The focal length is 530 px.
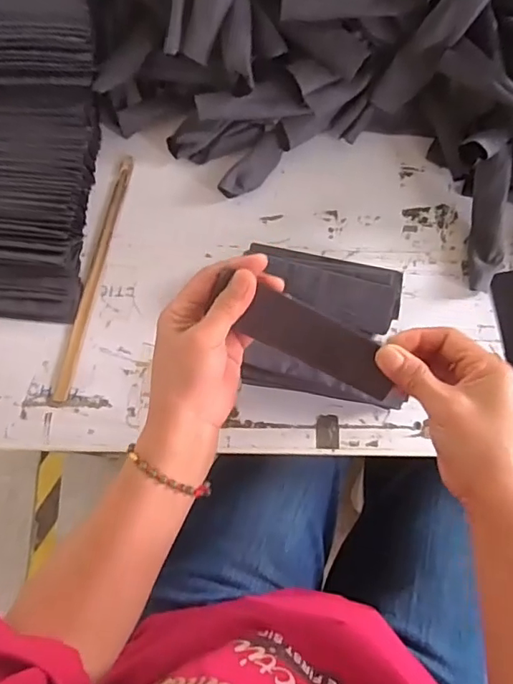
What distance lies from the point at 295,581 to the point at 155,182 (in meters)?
0.451

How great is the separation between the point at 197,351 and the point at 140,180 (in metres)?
0.288

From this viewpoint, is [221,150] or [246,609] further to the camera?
[221,150]

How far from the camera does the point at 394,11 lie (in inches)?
19.92

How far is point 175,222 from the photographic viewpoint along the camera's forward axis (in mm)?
567

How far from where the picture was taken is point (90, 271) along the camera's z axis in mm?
551

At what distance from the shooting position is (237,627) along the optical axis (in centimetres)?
43.6

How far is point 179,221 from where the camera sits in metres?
0.567

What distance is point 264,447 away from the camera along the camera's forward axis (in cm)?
51.5

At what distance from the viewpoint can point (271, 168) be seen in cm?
56.6

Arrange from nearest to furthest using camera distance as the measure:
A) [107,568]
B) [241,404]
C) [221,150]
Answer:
[107,568] < [241,404] < [221,150]

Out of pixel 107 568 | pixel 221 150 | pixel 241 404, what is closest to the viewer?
pixel 107 568

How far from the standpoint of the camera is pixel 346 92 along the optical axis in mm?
549

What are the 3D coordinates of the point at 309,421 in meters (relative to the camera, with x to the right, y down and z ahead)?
(0.052, 0.078, 0.519)

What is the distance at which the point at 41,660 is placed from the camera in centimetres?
32.1

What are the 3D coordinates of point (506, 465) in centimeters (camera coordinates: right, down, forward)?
(15.4, 7.6, 32.9)

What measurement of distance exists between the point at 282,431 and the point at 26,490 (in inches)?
36.99

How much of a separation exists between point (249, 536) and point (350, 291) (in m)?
0.264

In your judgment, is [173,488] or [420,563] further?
[420,563]

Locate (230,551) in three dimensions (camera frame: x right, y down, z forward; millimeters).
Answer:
(-26, 208, 530)

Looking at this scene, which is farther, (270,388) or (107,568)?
(270,388)

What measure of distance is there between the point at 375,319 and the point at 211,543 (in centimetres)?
27.7

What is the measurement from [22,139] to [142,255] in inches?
6.38
